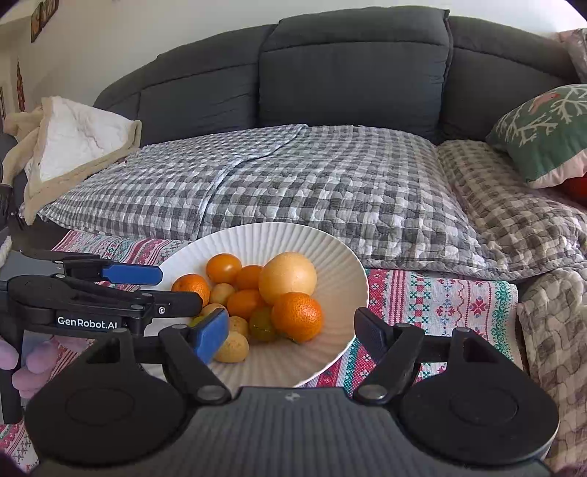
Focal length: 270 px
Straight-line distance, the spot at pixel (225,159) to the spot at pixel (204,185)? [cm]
11.7 cm
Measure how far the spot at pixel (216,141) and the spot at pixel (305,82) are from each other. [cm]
30.6 cm
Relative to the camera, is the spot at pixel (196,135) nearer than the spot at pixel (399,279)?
nope
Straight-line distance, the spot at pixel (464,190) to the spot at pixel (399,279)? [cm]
27.3 cm
